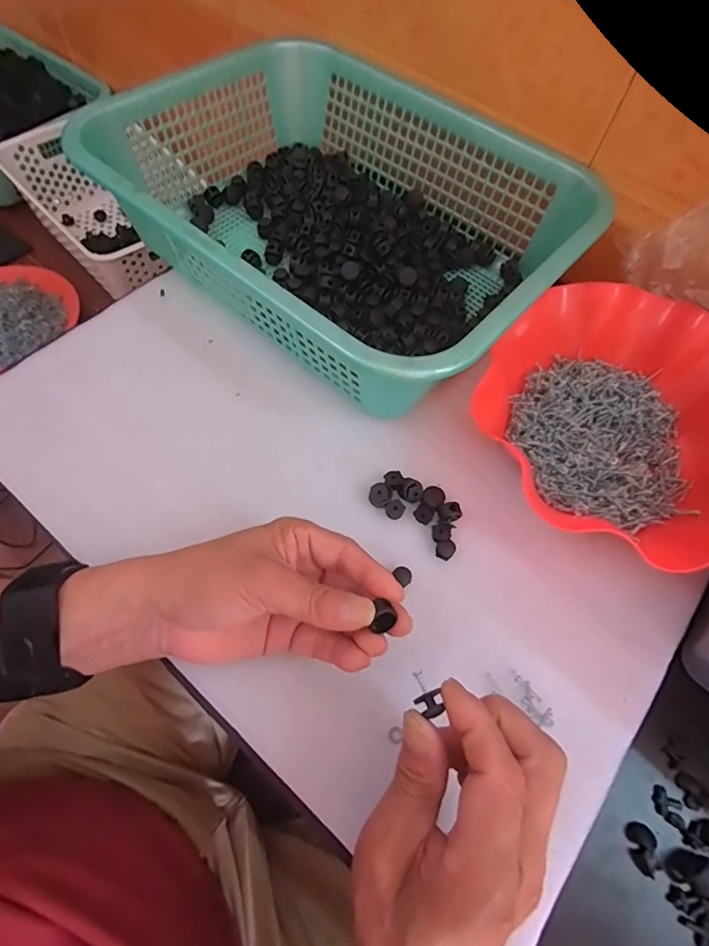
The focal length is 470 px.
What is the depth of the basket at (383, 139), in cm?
40.7
